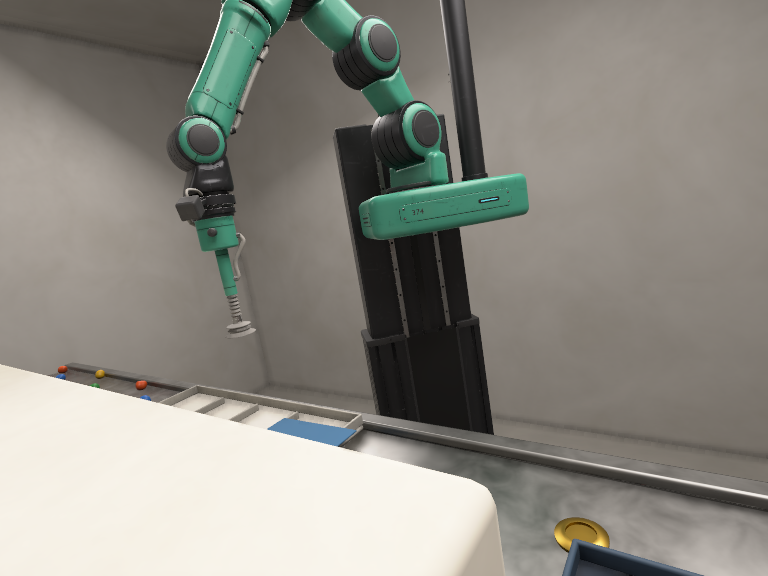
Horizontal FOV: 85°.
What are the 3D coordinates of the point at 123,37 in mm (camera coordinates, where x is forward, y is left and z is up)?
(2476, 1528, 1469)

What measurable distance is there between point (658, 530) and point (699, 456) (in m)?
1.770

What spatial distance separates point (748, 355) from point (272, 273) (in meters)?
2.686

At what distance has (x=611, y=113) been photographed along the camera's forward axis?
169.6cm

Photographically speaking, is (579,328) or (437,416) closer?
(437,416)

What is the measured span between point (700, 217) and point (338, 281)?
1.895m

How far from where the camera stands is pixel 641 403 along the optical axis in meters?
1.882

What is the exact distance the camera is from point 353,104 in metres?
2.368

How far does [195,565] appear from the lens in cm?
16.7

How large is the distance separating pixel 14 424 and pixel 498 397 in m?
2.184

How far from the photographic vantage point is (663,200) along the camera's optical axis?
5.463 feet

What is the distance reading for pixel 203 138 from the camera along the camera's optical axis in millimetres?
555

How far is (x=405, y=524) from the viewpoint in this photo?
170mm

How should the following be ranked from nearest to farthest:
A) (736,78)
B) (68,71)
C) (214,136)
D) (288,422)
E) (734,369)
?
(214,136), (288,422), (736,78), (734,369), (68,71)

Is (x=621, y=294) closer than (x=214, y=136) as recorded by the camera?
No

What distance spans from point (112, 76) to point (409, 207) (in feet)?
8.955

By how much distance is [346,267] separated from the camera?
2.675m

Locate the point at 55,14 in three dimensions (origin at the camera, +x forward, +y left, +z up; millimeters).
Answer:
(2144, 1668, 1389)

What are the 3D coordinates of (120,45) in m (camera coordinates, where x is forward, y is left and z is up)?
(2.562, 1.599, 1.472)

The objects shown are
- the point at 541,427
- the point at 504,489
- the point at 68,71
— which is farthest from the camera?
the point at 68,71

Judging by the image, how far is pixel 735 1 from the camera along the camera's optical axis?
1.425m

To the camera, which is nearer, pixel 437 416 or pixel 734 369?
pixel 437 416

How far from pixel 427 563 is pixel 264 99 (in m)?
3.012
